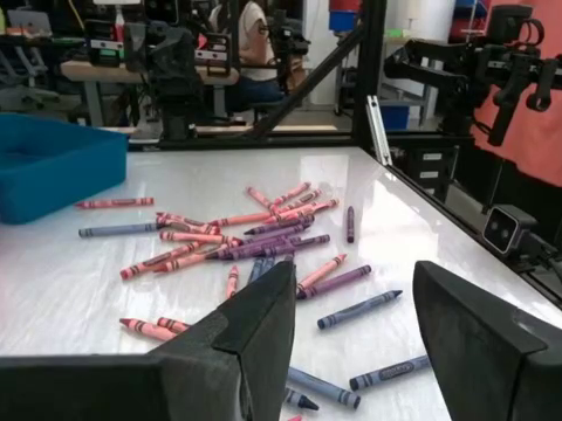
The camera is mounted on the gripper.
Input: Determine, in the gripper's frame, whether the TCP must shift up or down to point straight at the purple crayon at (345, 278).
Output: down
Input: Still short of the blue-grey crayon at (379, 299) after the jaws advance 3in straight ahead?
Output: yes
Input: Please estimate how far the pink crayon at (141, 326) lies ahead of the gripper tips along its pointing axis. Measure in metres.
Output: 0.150
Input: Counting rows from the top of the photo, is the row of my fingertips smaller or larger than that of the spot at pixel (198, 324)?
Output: smaller
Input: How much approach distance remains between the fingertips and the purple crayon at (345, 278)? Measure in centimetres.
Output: 24.6
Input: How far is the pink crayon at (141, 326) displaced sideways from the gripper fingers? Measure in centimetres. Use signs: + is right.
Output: -15.0
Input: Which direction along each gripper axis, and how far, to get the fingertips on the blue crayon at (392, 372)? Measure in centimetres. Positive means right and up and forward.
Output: +4.5, -15.5, +13.2
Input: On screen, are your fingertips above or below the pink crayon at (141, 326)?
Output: above
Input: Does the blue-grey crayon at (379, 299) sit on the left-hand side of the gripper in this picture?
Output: no
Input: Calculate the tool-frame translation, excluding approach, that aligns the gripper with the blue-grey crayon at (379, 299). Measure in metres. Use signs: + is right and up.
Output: +0.046, -0.144
